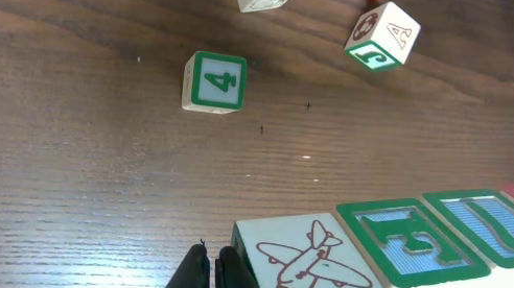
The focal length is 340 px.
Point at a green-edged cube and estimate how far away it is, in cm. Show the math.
Pixel: (215, 71)
Opposite edges: (211, 111), (217, 54)
Size in pixels = √((217 - 211)² + (111 - 54)²) = 57 px
Actual size ≈ 3.1 cm
Depth = focal length × actual size / size in pixels = 340 × 3.1 / 57 = 18.5 cm
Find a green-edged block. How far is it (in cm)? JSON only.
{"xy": [419, 253], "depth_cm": 8.7}
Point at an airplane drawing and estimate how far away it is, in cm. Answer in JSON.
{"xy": [308, 264], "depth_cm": 8.5}
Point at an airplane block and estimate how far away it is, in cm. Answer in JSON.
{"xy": [320, 285], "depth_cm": 8.0}
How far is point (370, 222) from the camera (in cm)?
9.5
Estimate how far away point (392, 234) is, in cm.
9.1
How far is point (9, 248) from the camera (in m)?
0.185
